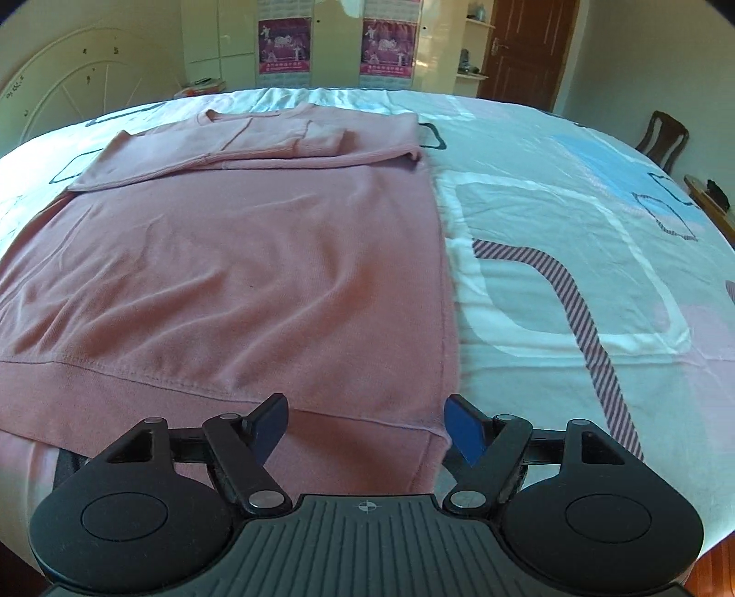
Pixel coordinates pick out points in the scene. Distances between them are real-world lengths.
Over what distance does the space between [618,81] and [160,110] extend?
3.180 meters

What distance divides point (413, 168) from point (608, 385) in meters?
0.290

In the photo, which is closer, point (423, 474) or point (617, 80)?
point (423, 474)

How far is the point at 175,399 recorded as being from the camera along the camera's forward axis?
165 millimetres

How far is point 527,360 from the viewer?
8.03 inches

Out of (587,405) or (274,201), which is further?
(274,201)

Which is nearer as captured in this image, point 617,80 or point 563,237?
point 563,237

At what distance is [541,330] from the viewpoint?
0.727 feet

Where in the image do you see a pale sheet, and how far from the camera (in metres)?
(574, 257), 0.280 metres

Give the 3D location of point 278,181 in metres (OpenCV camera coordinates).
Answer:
(-0.093, -0.140, 0.323)

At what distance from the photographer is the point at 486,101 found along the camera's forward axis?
25.05 inches

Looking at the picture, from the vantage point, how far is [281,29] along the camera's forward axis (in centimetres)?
176.8

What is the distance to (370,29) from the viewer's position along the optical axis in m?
1.826

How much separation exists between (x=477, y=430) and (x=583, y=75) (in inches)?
146.19

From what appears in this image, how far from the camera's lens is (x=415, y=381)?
7.29 inches

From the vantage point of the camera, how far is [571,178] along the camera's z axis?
402mm

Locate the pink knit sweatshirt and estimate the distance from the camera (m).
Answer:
(230, 257), 0.240 m

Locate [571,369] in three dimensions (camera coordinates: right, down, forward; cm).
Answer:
(13.7, 3.5, 20.1)

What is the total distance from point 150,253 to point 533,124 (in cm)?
69.5
